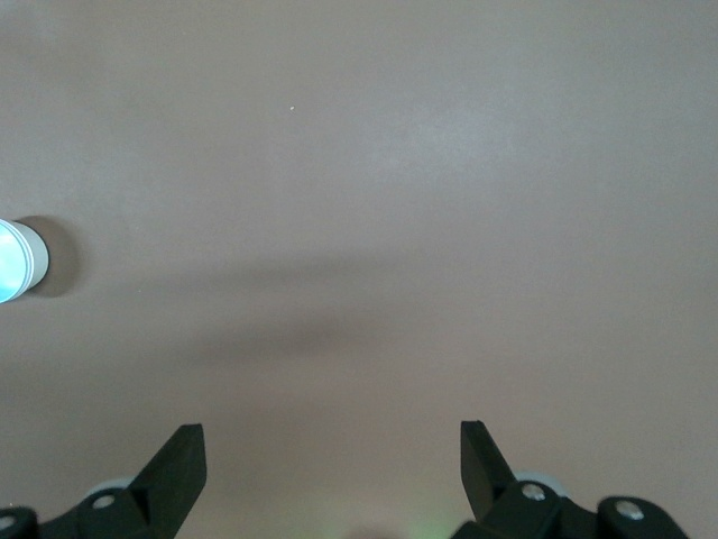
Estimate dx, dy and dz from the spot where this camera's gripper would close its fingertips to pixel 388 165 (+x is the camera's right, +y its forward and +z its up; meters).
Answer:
(0.047, 0.430, 0.204)

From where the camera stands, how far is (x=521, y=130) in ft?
1.897

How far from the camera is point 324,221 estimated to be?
61.1 cm

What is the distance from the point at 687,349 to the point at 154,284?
30.76 inches

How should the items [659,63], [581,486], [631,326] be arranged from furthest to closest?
[581,486] > [631,326] > [659,63]

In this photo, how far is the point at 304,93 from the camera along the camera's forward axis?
0.583m

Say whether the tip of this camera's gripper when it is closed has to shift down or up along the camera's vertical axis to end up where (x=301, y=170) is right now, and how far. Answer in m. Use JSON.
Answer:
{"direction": "up", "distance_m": 0.200}

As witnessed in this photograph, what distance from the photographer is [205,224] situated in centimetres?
62.1

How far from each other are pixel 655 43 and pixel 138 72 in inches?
26.95

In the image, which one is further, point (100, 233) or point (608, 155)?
point (100, 233)

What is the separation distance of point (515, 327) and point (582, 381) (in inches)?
5.17

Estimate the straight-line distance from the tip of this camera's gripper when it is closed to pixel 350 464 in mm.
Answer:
565

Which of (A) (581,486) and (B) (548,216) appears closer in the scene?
(B) (548,216)

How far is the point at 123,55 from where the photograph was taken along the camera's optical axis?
586mm

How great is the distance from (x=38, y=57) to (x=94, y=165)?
158mm

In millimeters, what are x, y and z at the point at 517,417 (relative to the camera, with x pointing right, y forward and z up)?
(234, 648, -219)

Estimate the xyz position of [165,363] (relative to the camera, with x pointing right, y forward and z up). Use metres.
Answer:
(-0.300, 0.661, -0.141)

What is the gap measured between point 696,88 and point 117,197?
799 mm

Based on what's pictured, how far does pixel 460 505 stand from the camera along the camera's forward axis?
67.6 cm

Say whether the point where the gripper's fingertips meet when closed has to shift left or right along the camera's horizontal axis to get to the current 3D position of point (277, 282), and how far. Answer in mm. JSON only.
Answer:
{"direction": "left", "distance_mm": 111}

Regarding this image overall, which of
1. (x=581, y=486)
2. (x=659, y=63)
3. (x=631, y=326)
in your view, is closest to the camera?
(x=659, y=63)

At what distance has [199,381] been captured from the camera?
0.663m

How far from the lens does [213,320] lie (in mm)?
645

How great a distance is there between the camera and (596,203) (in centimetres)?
59.0

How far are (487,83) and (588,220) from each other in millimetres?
231

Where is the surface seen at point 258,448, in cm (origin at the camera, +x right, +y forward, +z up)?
(-16.2, 67.8, -27.8)

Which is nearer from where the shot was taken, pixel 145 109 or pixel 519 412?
pixel 145 109
